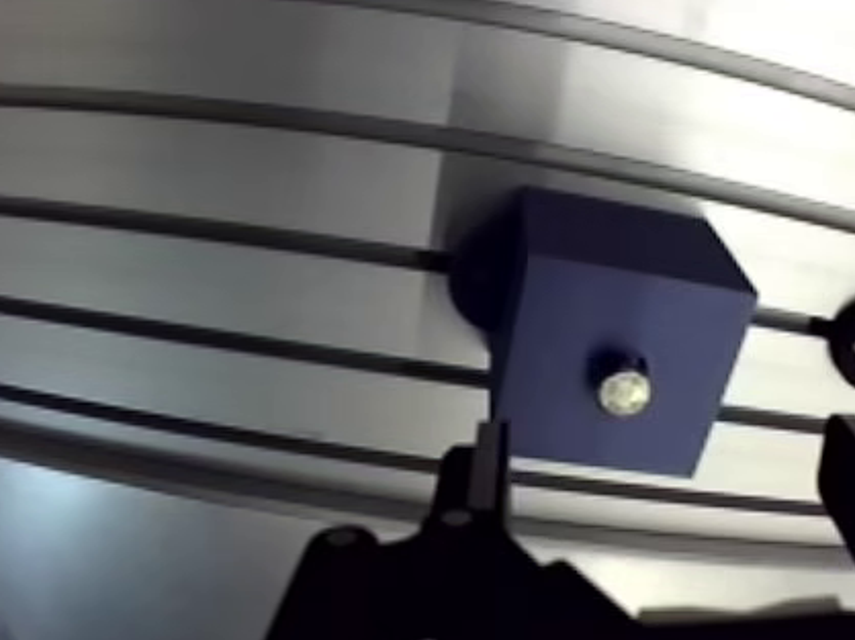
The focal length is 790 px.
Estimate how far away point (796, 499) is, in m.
0.376
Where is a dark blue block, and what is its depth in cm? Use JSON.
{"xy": [635, 291], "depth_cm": 23.9}
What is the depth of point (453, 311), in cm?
31.8
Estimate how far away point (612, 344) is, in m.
0.248
